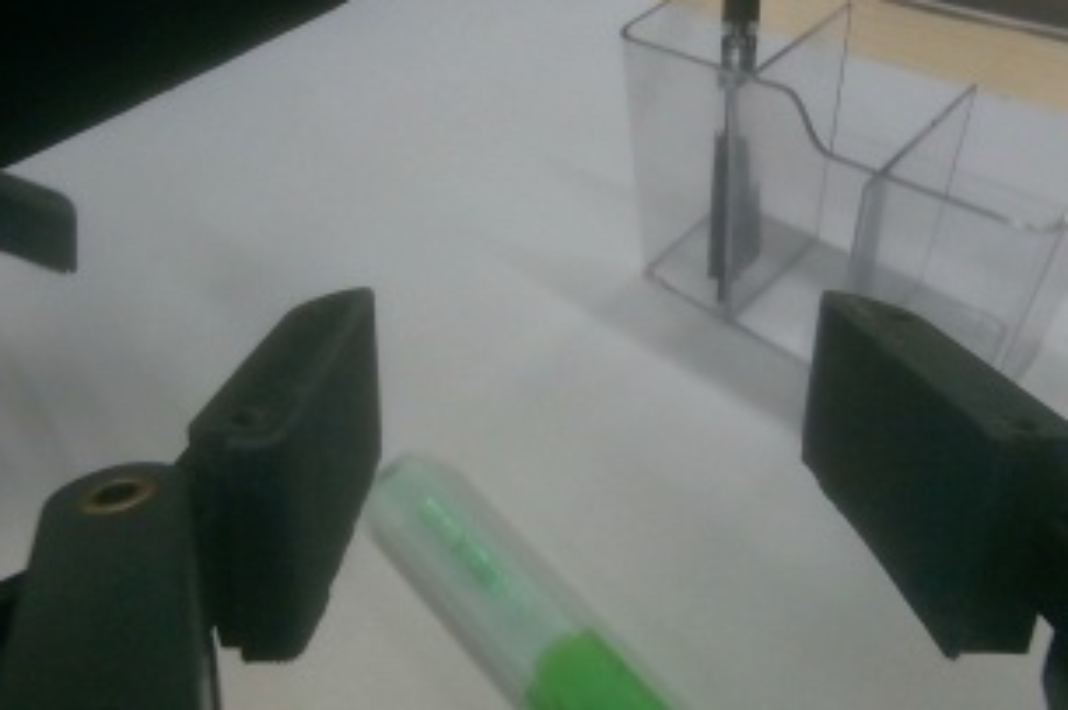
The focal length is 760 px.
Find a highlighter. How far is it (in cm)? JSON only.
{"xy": [523, 624], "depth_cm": 19.6}
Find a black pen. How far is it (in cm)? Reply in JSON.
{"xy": [733, 190], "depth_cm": 23.1}
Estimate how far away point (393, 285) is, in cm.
31.8
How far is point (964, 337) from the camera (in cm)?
19.9
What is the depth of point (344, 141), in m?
0.405
